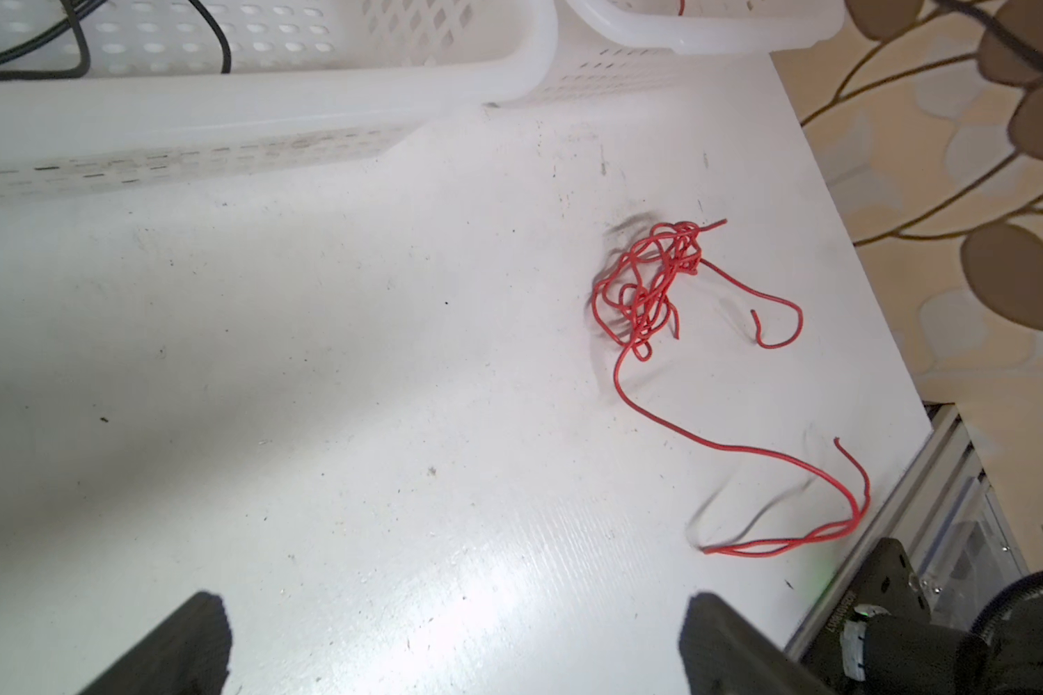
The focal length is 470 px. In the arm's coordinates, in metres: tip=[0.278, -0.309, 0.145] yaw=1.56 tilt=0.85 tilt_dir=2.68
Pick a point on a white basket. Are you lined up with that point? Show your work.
White basket: at (377, 32)
Spot straight below the gripper: (324, 555)
Gap right in the picture ≈ 0.004 m
Gap up in the picture ≈ 0.243 m
Picture right, in the arm's axes = (cos(yaw), sin(yaw)) = (cos(1.56), sin(1.56)) = (0.011, 1.000)
Picture up, in the arm's axes = (-sin(yaw), cos(yaw)) = (-1.000, 0.011)
Move = gap right · picture right + gap up · picture up = 0.004 · (0.011, 1.000) + 0.243 · (-1.000, 0.011) = (-0.243, 0.007) m
New position = tip + move = (0.278, -0.309) + (-0.243, 0.007) = (0.035, -0.302) m
Length of the move = √((-0.243)² + 0.007²) = 0.243 m
Lined up (within 0.02 m)? 0.243 ≥ 0.02, so no
